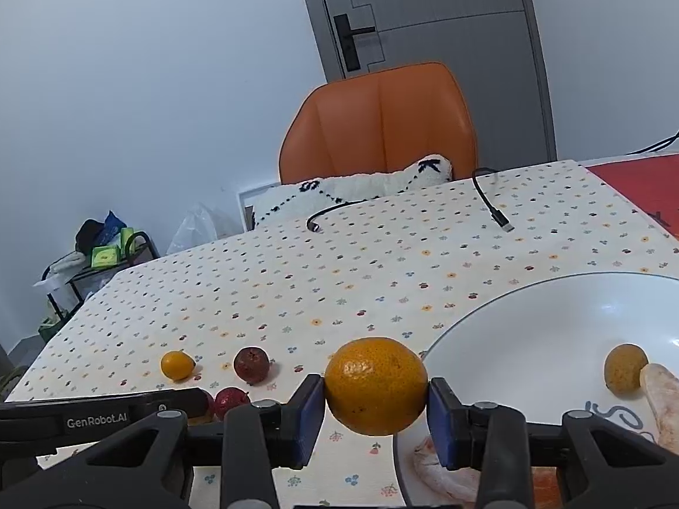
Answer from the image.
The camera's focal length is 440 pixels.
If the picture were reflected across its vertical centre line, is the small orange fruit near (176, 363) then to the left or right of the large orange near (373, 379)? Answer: right
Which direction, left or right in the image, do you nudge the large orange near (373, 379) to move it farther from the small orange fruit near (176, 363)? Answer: right
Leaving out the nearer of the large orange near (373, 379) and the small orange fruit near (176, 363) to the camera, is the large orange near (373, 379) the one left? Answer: no
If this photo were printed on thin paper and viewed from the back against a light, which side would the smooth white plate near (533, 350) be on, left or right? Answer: left
